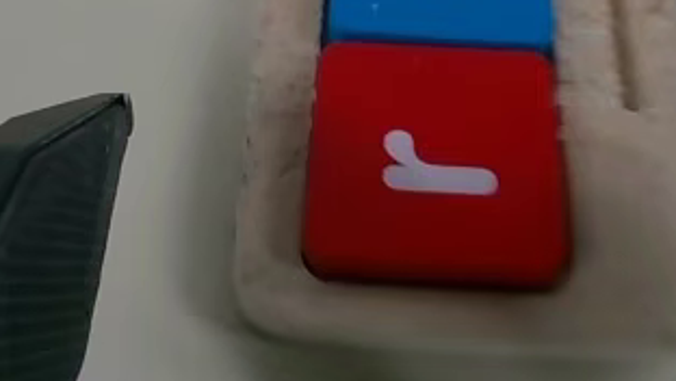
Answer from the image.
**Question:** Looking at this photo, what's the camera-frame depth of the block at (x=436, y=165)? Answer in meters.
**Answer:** 0.105 m.

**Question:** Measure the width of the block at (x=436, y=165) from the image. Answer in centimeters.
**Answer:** 3.1 cm.

